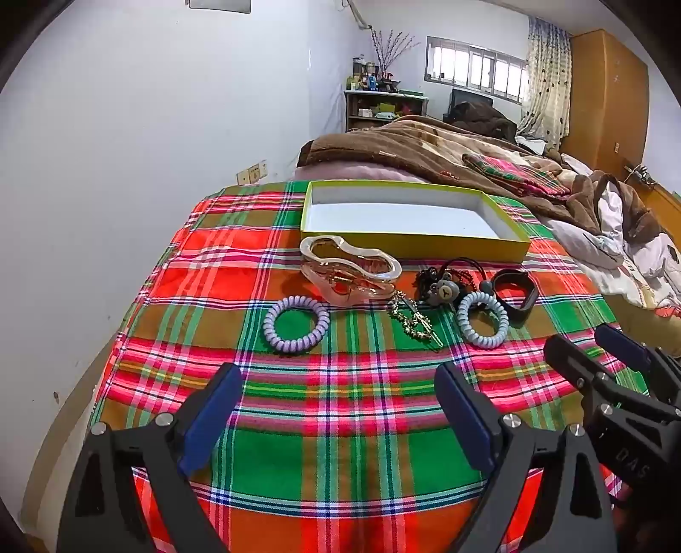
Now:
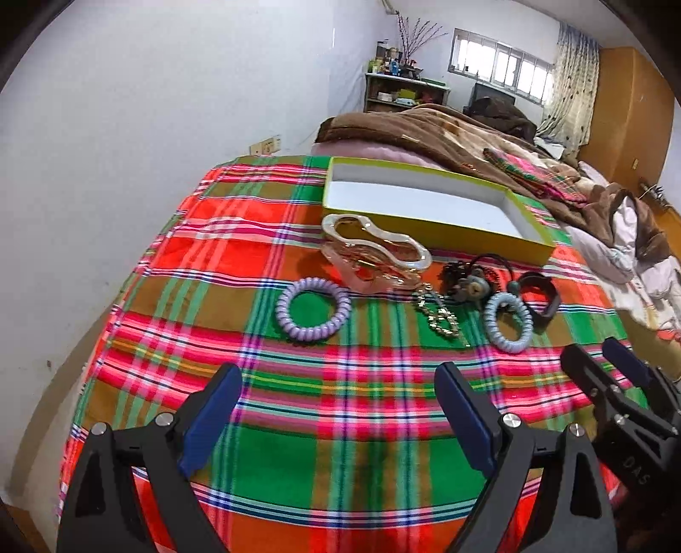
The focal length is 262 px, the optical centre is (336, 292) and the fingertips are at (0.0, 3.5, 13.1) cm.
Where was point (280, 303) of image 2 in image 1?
[266, 320]
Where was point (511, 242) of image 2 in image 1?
[486, 243]
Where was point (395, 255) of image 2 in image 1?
[368, 269]
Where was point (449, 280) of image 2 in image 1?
[423, 287]
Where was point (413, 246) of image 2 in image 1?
[384, 258]
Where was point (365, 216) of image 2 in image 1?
[339, 236]
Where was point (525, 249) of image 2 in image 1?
[499, 249]
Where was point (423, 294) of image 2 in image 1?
[397, 301]
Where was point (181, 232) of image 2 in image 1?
[175, 263]
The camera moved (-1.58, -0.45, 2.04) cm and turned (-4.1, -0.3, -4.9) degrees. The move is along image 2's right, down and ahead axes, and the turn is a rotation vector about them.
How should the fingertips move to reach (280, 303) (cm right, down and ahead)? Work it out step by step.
Match in image 1: (266, 320)
Lens distortion: small
With the camera's turn undone = (266, 320) rotated by (4.1, 0.3, 4.9) degrees = (266, 295)
Shift in x = 266 - 280 = -14 px
Pixels from centre = 266 - 336 = -70 px
Depth = (focal length * move right - pixels from centre * move ahead) / shift = (262 * (-1.58) - (-70) * 2.04) / (-14) = (-413.96 - (-142.8)) / (-14) = -271.16 / (-14) = 19.4 cm
Right of the camera = (x - centre x) * depth / focal length = (280 - 336) * 19.4 / 262 = -4.1 cm
Down from the camera = (y - centre y) * depth / focal length = (303 - 292) * 19.4 / 262 = 0.8 cm
From the fingertips = (right, down, depth) - fingertips = (-4.1, 0.8, 19.4) - (0.0, 3.5, 13.1) = (-4.1, -2.7, 6.3) cm
Between the fingers? no
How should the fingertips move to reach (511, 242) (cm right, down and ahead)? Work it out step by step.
Match in image 1: (486, 243)
Lens distortion: too large to triangulate
Estimated depth ≈ 23.0 cm
Right of the camera ≈ 18.7 cm
Down from the camera ≈ -5.3 cm
From the fingertips = (right, down, depth) - fingertips = (18.7, -5.3, 23.0) - (0.0, 3.5, 13.1) = (18.7, -8.8, 9.9) cm
Between the fingers? no
